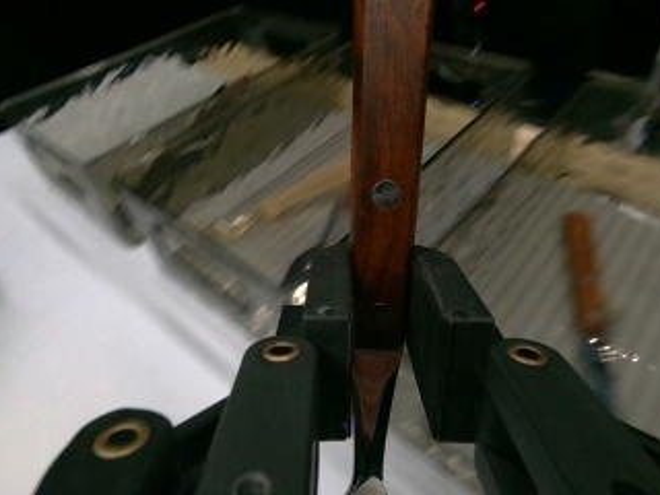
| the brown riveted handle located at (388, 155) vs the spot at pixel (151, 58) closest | brown riveted handle located at (388, 155) |
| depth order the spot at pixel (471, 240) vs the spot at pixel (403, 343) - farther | spot at pixel (471, 240) |
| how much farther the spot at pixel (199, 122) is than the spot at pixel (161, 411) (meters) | 0.08 |
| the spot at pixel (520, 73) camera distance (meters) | 0.33 |
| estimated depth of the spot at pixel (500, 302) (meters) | 0.27 |
